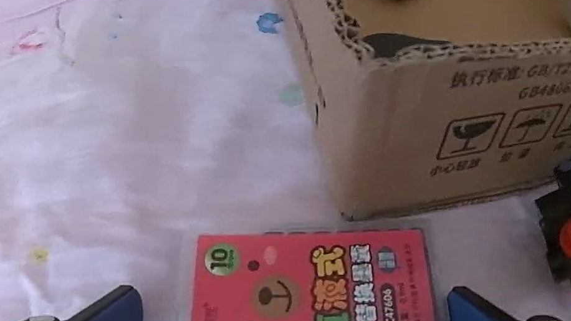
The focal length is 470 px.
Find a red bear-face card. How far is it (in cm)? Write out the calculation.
Location: (293, 297)
Edges: (191, 301), (432, 294)
Span in the image = sqrt((432 - 191)^2 + (301 - 294)^2) = 241 px
Actual span ≈ 7.8 cm
Distance from the camera = focal length * actual span / span in the image = 470 * 7.8 / 241 = 15.2 cm
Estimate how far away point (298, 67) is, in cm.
20.0
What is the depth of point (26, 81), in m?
0.21
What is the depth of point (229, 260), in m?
0.15
